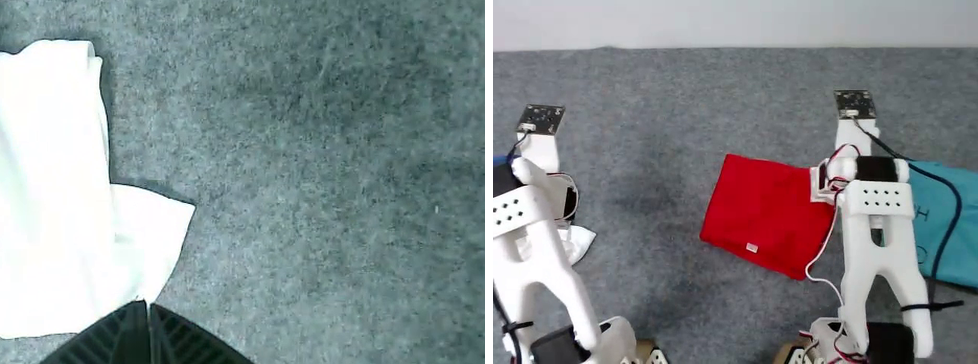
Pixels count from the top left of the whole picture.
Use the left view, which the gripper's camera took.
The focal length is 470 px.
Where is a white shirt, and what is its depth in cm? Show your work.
Position in the image: (0, 232)
Edge pixels: (14, 54), (19, 336)
Size in pixels = √((19 − 14)² + (336 − 54)²) = 282 px
Real size ≈ 13.3 cm
Depth = focal length × real size / size in pixels = 470 × 13.3 / 282 = 22.2 cm
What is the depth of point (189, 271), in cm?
23.2
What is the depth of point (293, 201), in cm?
22.2
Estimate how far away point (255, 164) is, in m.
0.22
